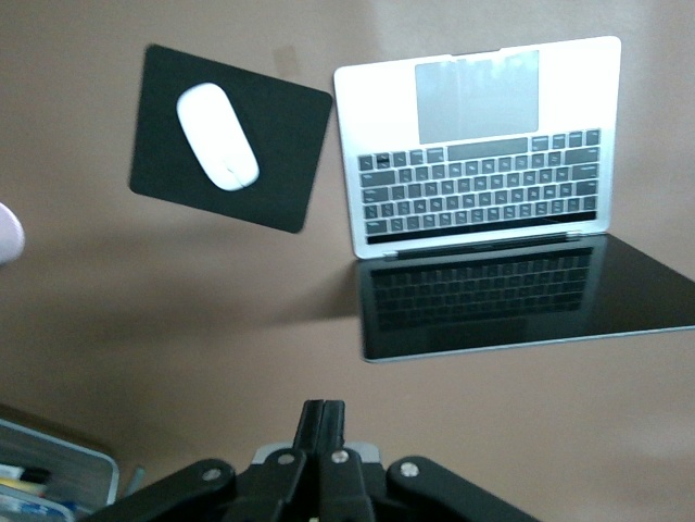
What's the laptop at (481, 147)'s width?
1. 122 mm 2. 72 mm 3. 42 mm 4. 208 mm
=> 4.
